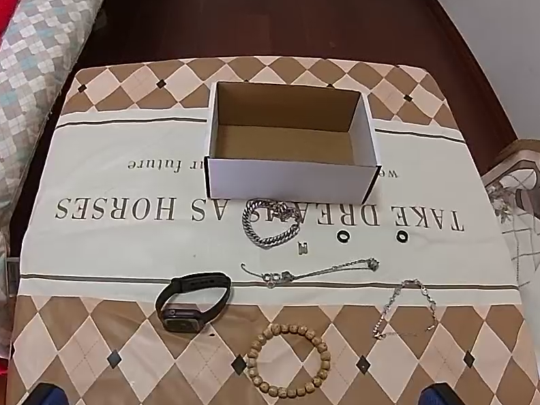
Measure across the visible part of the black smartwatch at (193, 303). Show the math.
Real size ≈ 5.9 cm
Endpoints: (192, 274), (195, 333)
Size in the image = √((195 - 192)² + (333 - 274)²) = 59 px
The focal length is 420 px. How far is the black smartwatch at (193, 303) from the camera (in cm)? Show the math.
Depth = focal length × real size / size in the image = 420 × 5.9 / 59 = 42.0 cm
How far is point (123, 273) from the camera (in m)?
0.424
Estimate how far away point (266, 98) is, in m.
0.475
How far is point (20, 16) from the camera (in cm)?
61.0
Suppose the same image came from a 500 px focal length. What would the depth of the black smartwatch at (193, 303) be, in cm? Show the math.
Depth = focal length × real size / size in the image = 500 × 5.9 / 59 = 50.0 cm
